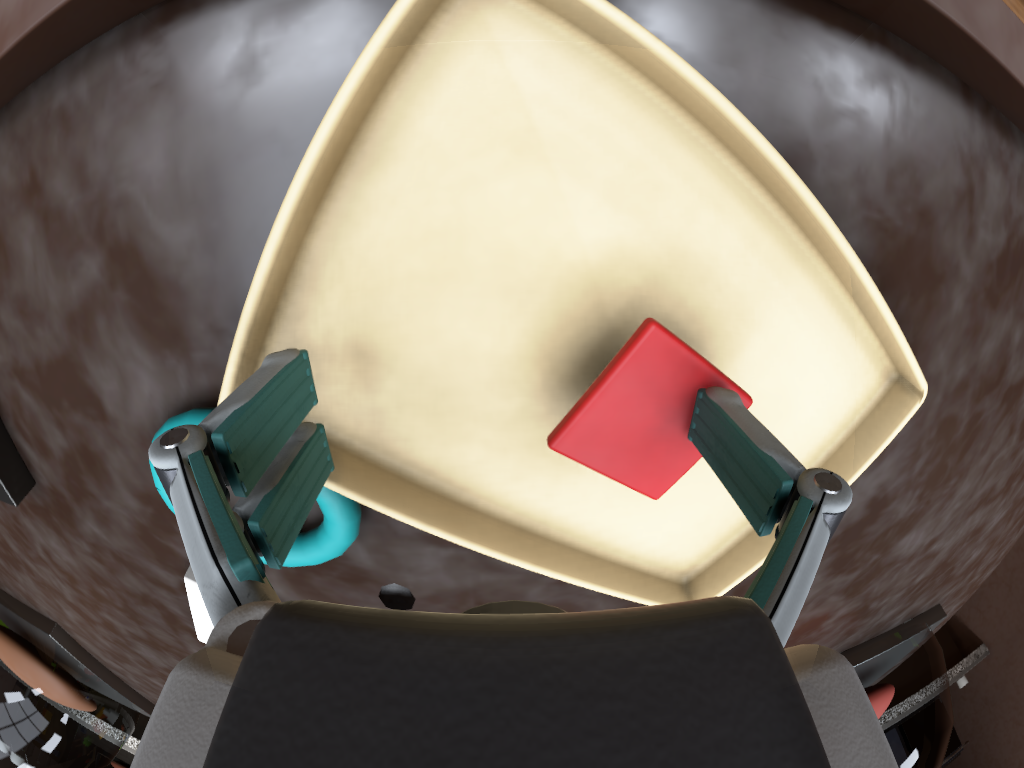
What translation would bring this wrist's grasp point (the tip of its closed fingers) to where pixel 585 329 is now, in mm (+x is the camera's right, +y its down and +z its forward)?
(26, -27, 16)

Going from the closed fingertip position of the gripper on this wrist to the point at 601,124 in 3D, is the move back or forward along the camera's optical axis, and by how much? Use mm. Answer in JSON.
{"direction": "back", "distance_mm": 19}

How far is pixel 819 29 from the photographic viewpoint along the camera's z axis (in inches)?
3.69

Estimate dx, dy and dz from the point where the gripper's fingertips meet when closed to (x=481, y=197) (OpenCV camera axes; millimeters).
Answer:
(-8, -65, -8)

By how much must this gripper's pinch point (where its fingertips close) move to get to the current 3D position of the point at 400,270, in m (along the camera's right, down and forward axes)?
(-0.035, -0.045, 0.002)

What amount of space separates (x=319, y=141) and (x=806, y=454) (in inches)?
9.44

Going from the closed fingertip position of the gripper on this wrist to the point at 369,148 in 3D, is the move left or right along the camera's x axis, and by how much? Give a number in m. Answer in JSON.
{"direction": "left", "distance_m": 0.042}

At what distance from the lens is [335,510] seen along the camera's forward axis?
6.74 inches

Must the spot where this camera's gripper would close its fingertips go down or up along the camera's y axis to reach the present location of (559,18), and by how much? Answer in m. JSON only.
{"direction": "up", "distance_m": 0.113}

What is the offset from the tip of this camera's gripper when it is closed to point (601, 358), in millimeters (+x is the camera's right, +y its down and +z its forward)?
(33, -18, 22)

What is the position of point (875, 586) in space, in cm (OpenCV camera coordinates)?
(36.4, 20.3, 29.9)

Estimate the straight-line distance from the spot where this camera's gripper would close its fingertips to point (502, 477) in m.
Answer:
0.057

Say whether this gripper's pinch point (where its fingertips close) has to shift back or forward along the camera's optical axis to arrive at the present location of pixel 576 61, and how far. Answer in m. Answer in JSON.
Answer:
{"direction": "back", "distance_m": 0.029}

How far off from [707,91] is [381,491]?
0.564 feet

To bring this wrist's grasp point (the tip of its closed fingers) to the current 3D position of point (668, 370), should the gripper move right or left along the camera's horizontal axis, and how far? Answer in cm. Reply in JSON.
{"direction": "right", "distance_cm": 4.7}

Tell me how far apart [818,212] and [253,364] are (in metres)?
0.198

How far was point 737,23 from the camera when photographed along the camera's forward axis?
97 mm

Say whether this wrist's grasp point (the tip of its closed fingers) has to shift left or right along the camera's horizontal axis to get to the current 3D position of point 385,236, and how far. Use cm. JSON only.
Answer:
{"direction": "left", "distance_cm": 3.9}

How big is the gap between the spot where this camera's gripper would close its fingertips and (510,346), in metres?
0.028

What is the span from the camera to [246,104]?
0.106 metres
